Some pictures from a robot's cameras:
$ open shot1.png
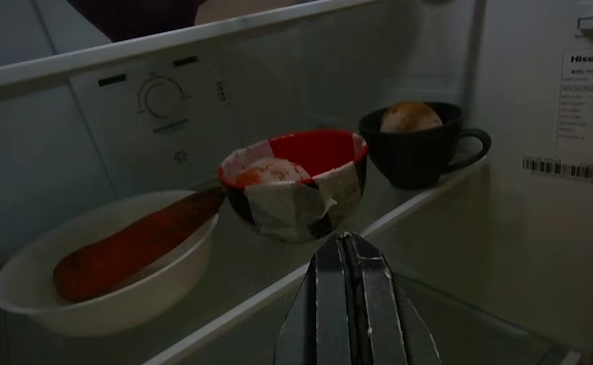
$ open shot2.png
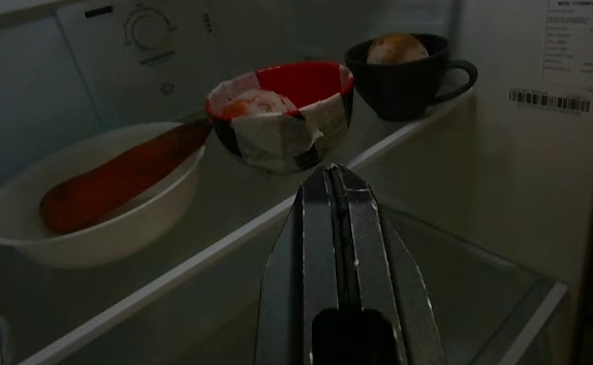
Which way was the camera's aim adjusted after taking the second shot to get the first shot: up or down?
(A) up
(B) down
A
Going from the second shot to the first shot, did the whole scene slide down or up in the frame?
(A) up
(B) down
B
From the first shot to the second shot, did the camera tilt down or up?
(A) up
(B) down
B
